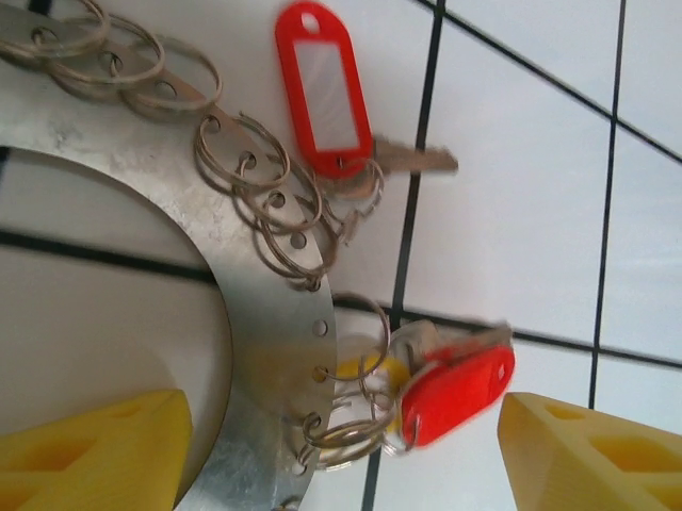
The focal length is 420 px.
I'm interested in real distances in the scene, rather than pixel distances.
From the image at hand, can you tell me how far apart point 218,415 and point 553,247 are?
0.432 feet

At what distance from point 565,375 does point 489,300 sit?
0.161 ft

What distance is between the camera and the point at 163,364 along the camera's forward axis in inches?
3.72

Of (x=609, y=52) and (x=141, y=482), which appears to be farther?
(x=609, y=52)

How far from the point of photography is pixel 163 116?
0.10m

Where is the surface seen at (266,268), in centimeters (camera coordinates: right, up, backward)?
(-1.8, -0.3, -10.7)

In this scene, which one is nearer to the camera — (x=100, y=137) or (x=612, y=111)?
(x=100, y=137)

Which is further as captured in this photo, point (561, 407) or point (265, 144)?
point (265, 144)

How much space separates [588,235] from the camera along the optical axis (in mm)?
170

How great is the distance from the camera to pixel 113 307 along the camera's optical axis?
90mm

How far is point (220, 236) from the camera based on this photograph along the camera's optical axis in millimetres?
102

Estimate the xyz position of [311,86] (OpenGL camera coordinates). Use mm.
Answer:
(-7, 47, -115)

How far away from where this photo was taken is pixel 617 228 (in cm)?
18.0

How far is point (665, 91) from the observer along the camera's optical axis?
204mm

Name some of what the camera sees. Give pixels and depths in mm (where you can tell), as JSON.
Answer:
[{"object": "flat silvery-grey metal keyring", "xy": [268, 352]}, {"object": "white-tiled bench", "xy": [512, 213], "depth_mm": 149}, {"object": "red-tagged keys", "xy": [453, 389], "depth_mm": 122}]

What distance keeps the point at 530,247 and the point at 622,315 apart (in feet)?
0.21

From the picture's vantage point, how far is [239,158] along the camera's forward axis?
0.10m

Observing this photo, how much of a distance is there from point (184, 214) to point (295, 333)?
1.58 inches
